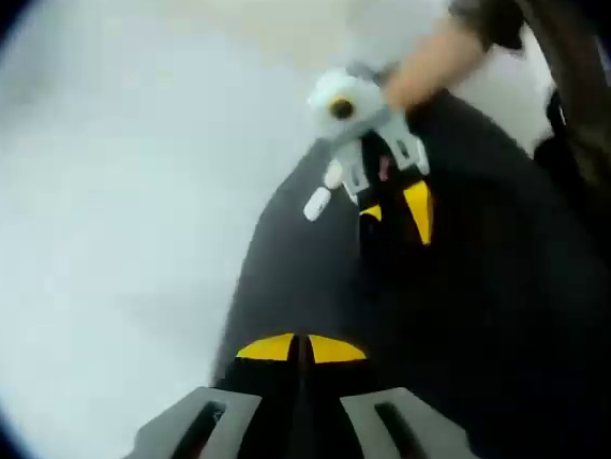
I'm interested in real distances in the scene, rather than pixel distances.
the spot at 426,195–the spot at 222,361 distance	53 cm
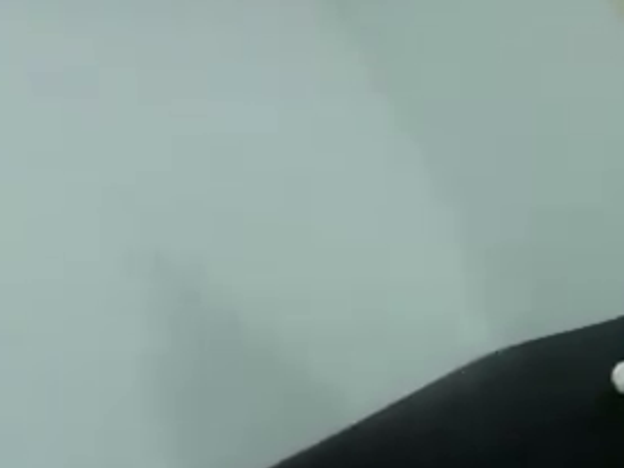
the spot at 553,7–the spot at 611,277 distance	44 cm
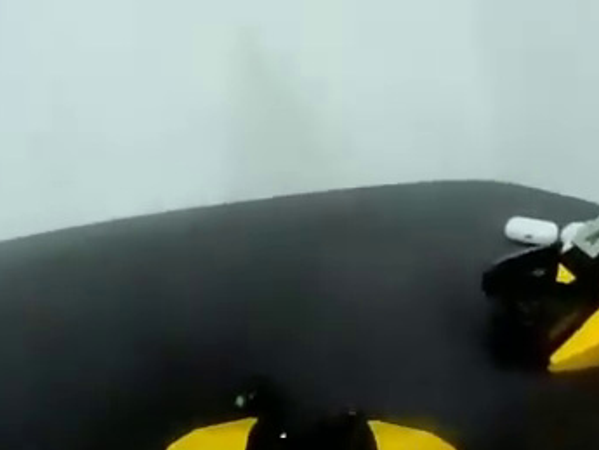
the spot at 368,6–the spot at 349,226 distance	51 cm
